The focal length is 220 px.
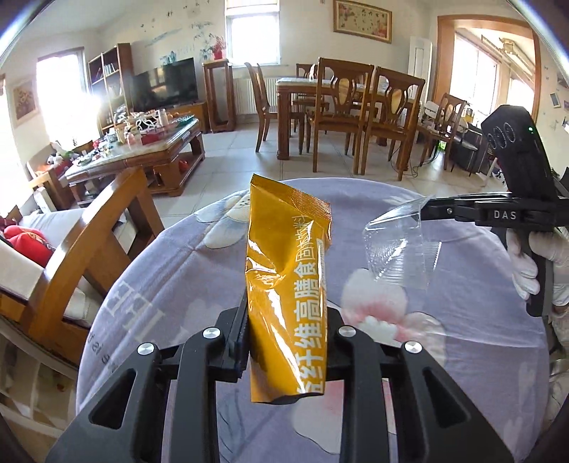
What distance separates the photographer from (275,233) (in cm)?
11.5

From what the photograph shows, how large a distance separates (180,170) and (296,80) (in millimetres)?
1298

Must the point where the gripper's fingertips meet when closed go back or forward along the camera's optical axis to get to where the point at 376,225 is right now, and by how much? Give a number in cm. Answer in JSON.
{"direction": "forward", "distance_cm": 4.3}

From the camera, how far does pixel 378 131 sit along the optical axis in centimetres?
162.8

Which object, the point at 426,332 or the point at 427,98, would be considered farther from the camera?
the point at 427,98

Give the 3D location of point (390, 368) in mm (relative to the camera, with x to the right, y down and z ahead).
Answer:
(40, 47, 62)

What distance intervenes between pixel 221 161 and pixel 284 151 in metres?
0.63

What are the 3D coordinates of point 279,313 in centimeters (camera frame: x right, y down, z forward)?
(0.0, 2.9, 8.2)

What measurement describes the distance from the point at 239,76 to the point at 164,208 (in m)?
2.40

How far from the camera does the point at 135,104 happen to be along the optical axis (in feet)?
8.30

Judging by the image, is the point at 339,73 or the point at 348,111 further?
the point at 348,111

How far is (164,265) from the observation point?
0.22 m

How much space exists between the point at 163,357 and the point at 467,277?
30.3cm

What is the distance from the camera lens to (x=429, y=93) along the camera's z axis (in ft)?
7.62

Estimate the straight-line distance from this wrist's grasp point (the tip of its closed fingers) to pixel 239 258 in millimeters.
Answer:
113

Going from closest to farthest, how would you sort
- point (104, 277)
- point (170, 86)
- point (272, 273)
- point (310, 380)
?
1. point (310, 380)
2. point (272, 273)
3. point (104, 277)
4. point (170, 86)

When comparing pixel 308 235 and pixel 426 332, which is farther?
pixel 426 332

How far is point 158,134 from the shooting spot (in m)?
1.43

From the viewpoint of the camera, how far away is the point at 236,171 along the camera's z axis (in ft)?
6.15

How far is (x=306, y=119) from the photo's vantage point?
1.84 m

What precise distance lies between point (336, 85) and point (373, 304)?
1693 mm

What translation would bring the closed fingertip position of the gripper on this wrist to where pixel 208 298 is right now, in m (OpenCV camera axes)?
(-0.068, 0.023, 0.067)

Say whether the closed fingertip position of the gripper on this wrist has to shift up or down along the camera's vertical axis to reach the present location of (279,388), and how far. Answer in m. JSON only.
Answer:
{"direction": "down", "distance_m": 0.019}

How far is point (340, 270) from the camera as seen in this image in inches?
8.70

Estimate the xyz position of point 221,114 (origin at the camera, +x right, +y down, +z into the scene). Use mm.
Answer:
(-880, -1878, 2868)

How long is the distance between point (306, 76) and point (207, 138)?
163.9cm

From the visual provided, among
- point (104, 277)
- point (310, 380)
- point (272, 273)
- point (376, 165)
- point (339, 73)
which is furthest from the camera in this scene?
point (376, 165)
